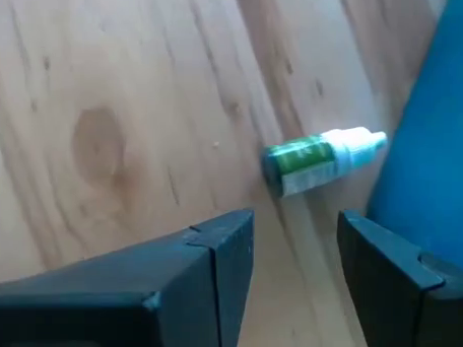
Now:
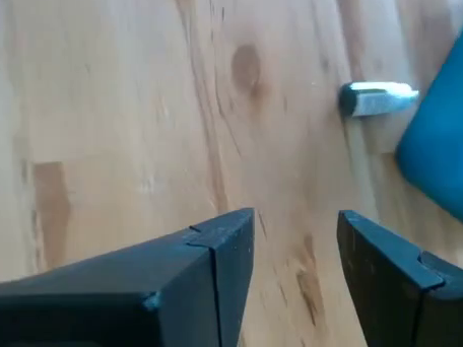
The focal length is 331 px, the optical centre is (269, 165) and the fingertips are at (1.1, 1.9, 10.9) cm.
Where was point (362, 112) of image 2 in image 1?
[300, 188]
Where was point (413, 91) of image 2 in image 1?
[376, 134]
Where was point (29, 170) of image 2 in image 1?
out of view
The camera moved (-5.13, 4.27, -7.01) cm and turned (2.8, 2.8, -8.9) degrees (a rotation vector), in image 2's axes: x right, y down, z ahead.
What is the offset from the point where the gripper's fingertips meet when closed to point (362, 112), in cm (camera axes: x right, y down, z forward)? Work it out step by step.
In image 1: (300, 188)
Lens distortion: small
Corrected for the turn = (300, 188) rotated by (-2.8, -2.8, 8.9) degrees = (279, 207)
Shift in y = 207 - 112 = 95 px
Pixels from centre = 207 - 165 = 42 px
Depth = (focal length * move down - pixels from centre * move ahead) / shift = (331 * 4.27 - 42 * (-7.01)) / 95 = (1413.37 - (-294.42)) / 95 = 1707.79 / 95 = 18.0 cm
Right of the camera = (x - centre x) * depth / focal length = (362 - 269) * 18.0 / 331 = 5.1 cm
Down from the camera = (y - centre y) * depth / focal length = (112 - 165) * 18.0 / 331 = -2.9 cm
Offset = (right, down, depth) - fingertips = (5.1, -2.9, 18.0) - (1.1, 1.9, 10.9) = (4.0, -4.8, 7.1) cm
Between the fingers? no
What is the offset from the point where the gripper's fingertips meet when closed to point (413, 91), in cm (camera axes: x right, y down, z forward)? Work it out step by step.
In image 1: (376, 134)
Lens distortion: small
Corrected for the turn = (376, 134) rotated by (-2.8, -2.8, 8.9) degrees = (360, 166)
Shift in y = 166 - 91 = 75 px
Pixels from centre = 166 - 165 = 1 px
Depth = (focal length * move down - pixels from centre * move ahead) / shift = (331 * 4.27 - 1 * (-7.01)) / 75 = (1413.37 - (-7.01)) / 75 = 1420.38 / 75 = 18.9 cm
Right of the camera = (x - centre x) * depth / focal length = (413 - 269) * 18.9 / 331 = 8.2 cm
Down from the camera = (y - centre y) * depth / focal length = (91 - 165) * 18.9 / 331 = -4.2 cm
Offset = (right, down, depth) - fingertips = (8.2, -4.2, 18.9) - (1.1, 1.9, 10.9) = (7.1, -6.1, 8.0) cm
Between the fingers? no
